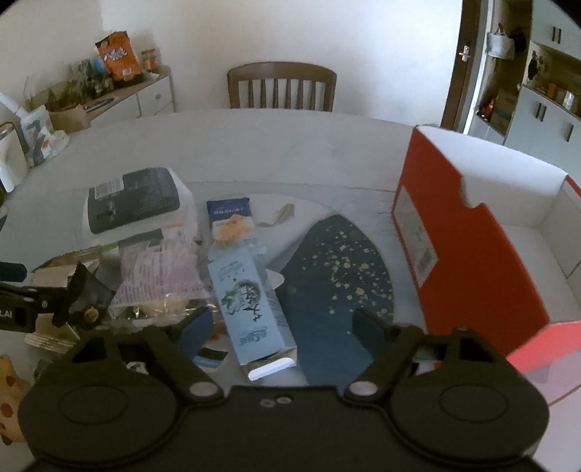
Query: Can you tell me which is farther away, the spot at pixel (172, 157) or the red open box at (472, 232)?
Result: The farther one is the spot at pixel (172, 157).
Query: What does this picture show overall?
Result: A black gripper reaches over a pale table holding a pile of assorted packets and an open box, with a room behind it.
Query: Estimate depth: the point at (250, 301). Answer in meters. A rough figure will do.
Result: 0.16 m from the camera.
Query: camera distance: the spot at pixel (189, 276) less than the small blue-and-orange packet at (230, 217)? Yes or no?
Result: yes
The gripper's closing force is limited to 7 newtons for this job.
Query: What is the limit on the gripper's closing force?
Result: The closing force is limited to 7 newtons.
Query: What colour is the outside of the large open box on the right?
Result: Red.
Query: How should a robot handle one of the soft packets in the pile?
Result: Grip it gently by an edge.
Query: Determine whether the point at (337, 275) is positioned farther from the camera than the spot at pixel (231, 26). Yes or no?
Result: no
